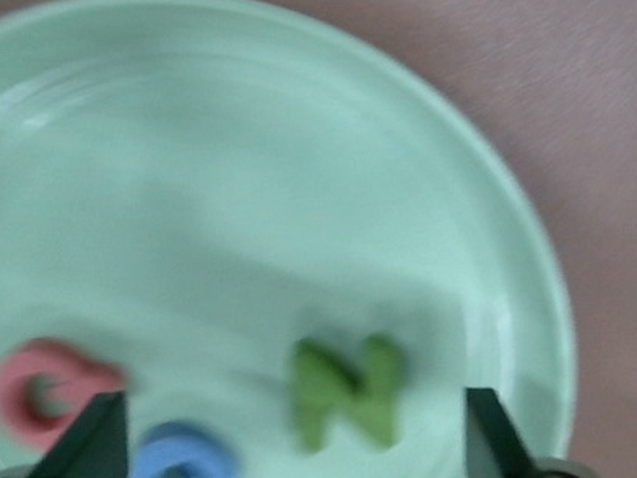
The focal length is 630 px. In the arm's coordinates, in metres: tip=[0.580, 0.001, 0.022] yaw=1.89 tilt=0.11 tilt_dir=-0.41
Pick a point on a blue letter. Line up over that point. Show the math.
Blue letter: pixel (184, 475)
Going straight down, the gripper lands at: (301, 381)
Error right in the image ≈ -0.035 m
Error up in the image ≈ -0.033 m
Image right, in the arm's axes = (cos(yaw), sin(yaw)) = (cos(1.89), sin(1.89)) = (-0.314, 0.949)
Image up, in the arm's axes = (-sin(yaw), cos(yaw)) = (-0.949, -0.314)
Move = error right · image right + error up · image up = -0.035 · (-0.314, 0.949) + (-0.033) · (-0.949, -0.314) = (0.042, -0.023) m
New position = tip + move = (0.580, 0.001) + (0.042, -0.023) = (0.622, -0.022) m
Length of the move = √(0.042² + (-0.023)²) = 0.048 m
Lined up already (within 0.02 m)? 0.048 ≥ 0.02, so no
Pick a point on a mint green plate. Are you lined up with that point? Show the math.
Mint green plate: pixel (221, 109)
Going straight down, the gripper lands at: (301, 381)
Error right in the image ≈ -0.019 m
Error up in the image ≈ 0.076 m
Image right, in the arm's axes = (cos(yaw), sin(yaw)) = (cos(1.89), sin(1.89)) = (-0.314, 0.949)
Image up, in the arm's axes = (-sin(yaw), cos(yaw)) = (-0.949, -0.314)
Move = error right · image right + error up · image up = -0.019 · (-0.314, 0.949) + 0.076 · (-0.949, -0.314) = (-0.066, -0.042) m
New position = tip + move = (0.580, 0.001) + (-0.066, -0.042) = (0.514, -0.041) m
Length of the move = √((-0.066)² + (-0.042)²) = 0.078 m
Lined up (within 0.02 m)? 0.078 ≥ 0.02, so no
